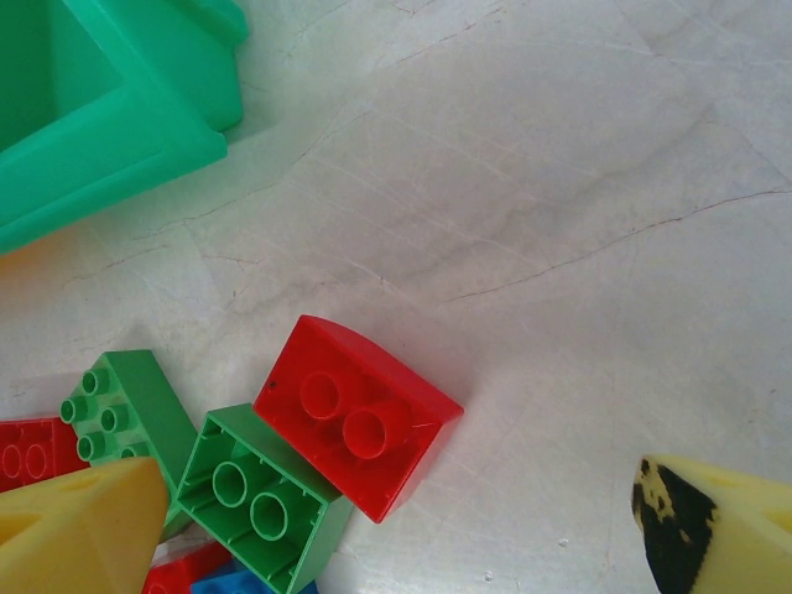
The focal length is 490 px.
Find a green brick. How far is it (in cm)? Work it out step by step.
Location: (249, 488)
Opposite edges: (198, 438), (326, 564)
Apparent size = √((326 − 198)² + (564 − 438)²) = 180 px
Actual size ≈ 5.4 cm
Distance from the camera = focal length × actual size ÷ apparent size = 490 × 5.4 ÷ 180 = 14.7 cm
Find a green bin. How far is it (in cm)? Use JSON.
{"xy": [119, 89], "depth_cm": 13.4}
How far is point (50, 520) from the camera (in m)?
0.067
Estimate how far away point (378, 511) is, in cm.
12.0
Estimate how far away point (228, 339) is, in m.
0.173
